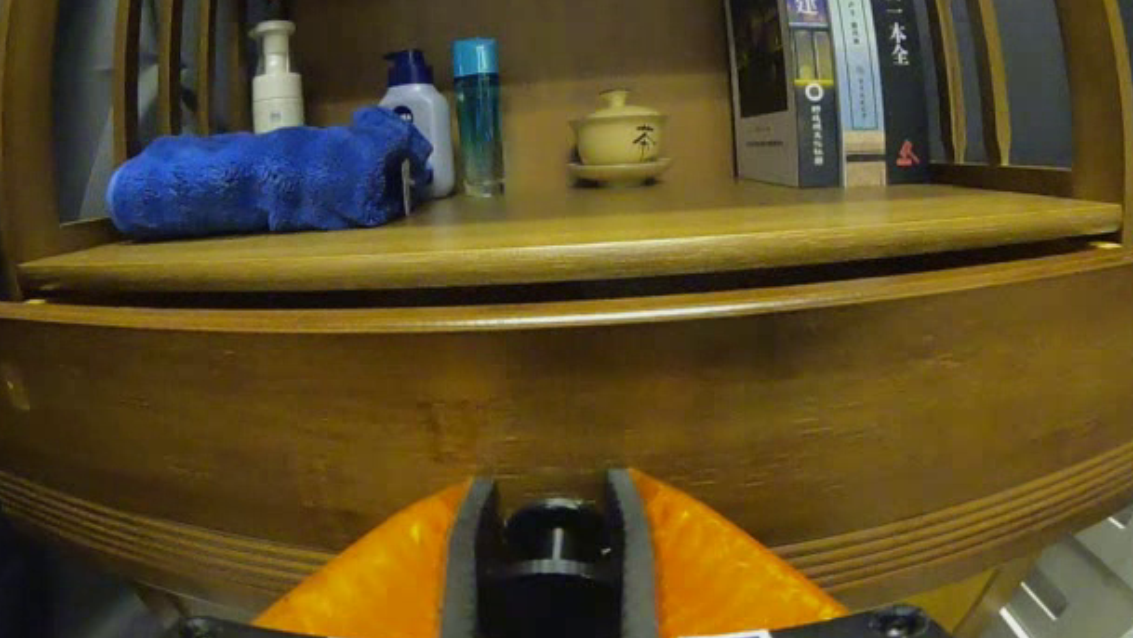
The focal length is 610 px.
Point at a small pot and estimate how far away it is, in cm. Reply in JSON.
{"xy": [622, 134], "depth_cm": 48.8}
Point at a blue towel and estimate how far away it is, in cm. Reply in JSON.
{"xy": [300, 175], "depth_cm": 29.2}
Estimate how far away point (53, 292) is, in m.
0.233
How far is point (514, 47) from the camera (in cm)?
56.6
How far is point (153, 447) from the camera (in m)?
0.162
